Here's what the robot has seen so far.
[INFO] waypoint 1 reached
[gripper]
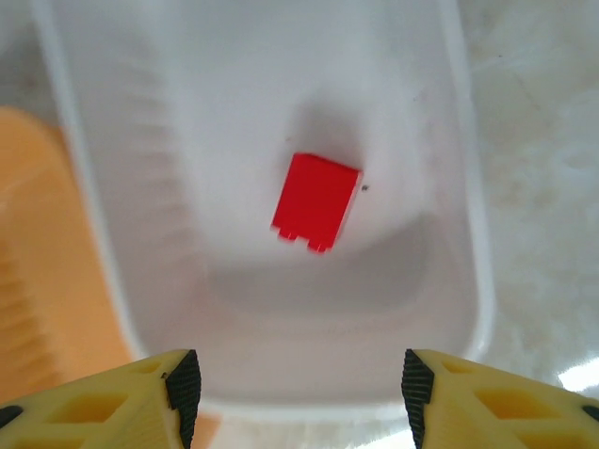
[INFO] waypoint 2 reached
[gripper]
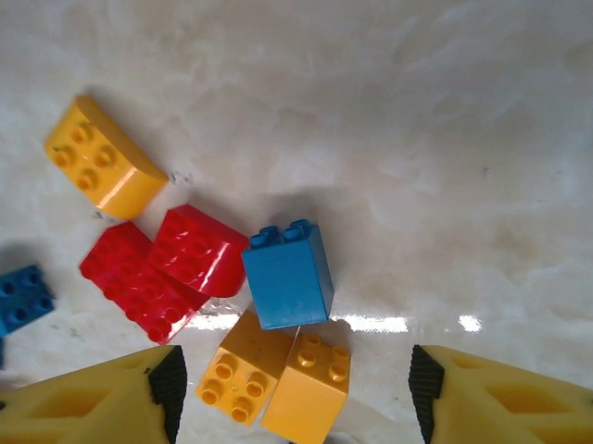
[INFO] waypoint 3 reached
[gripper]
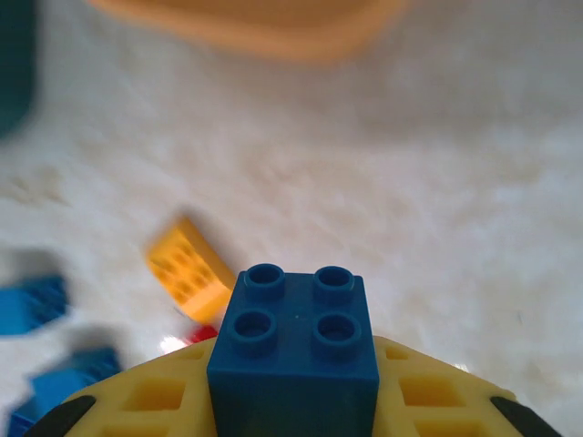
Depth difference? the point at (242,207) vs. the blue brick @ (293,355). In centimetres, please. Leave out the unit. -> 15
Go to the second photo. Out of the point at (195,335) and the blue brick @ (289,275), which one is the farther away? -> point at (195,335)
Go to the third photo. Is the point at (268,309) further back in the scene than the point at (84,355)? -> No.
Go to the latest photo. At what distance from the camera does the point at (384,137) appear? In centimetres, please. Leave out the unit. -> 20
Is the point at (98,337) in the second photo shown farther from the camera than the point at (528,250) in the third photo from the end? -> Yes.
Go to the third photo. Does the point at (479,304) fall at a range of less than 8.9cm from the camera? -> No.
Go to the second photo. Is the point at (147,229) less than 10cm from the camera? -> No.
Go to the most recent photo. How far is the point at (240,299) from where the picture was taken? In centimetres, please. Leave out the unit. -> 8
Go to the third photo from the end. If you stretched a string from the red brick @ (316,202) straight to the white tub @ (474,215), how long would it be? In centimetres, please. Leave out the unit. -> 7
